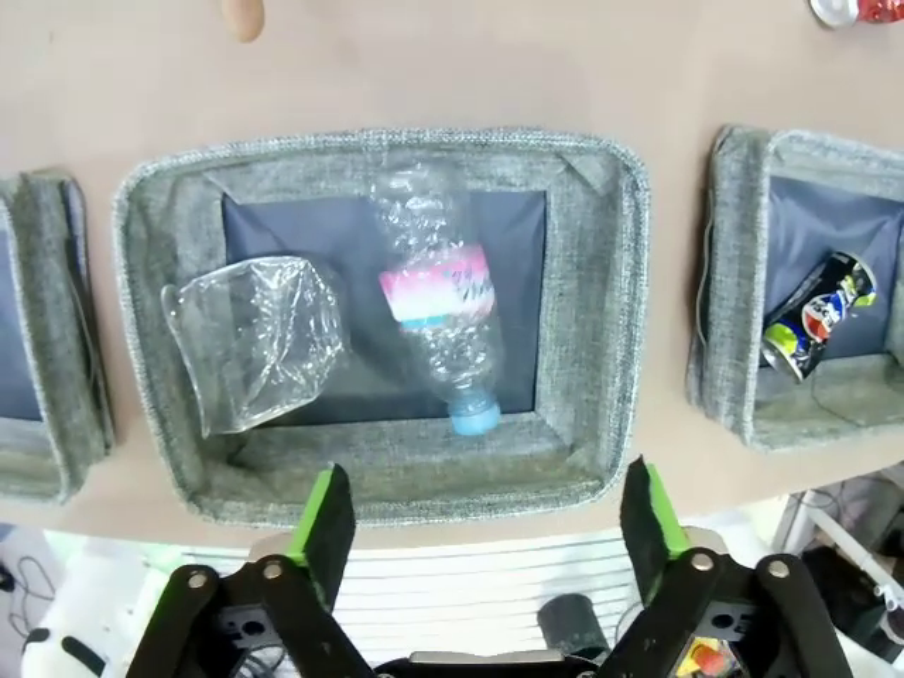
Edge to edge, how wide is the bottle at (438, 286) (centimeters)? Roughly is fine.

About 6 cm

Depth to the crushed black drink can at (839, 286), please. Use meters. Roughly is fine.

About 0.32 m

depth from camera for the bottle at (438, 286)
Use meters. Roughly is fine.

About 0.28 m

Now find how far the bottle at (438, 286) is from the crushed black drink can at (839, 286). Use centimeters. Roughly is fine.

About 31 cm

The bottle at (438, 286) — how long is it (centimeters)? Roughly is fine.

About 17 cm

